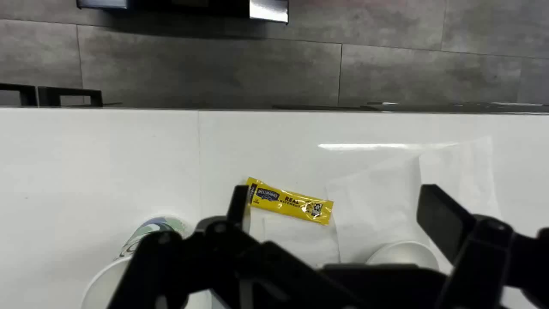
1. Where in the image can you see a yellow mayonnaise packet?
(x=292, y=202)
2. Could you figure out which of the spot at (x=134, y=103) and the spot at (x=460, y=18) is farther away?
The spot at (x=460, y=18).
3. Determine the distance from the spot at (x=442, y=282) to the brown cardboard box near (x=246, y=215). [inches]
No brown cardboard box visible.
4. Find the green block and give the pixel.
Not in this picture.
